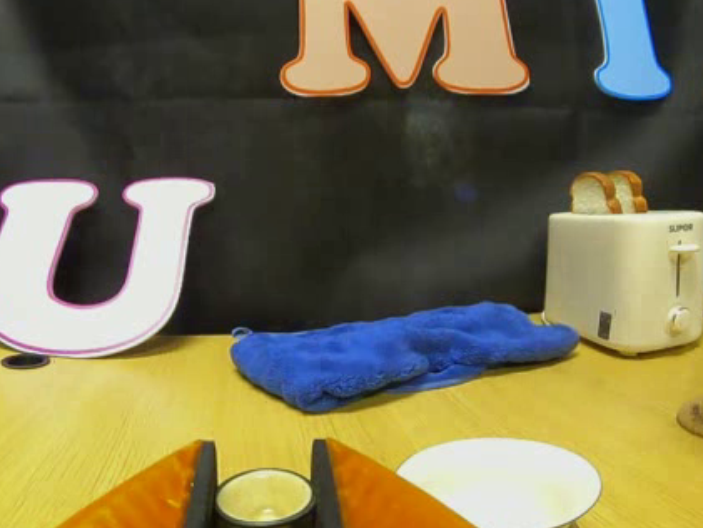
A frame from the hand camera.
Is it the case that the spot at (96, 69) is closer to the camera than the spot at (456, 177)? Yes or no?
Yes.

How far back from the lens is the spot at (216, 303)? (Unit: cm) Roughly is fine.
Maybe 67 cm.

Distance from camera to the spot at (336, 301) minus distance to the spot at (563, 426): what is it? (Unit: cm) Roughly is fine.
Around 36 cm deeper.

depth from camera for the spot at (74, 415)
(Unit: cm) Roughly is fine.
It's 35 cm away.

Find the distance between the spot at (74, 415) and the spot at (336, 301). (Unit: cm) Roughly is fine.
Looks like 41 cm.

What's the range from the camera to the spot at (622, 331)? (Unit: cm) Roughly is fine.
The camera is 49 cm from the spot at (622, 331).

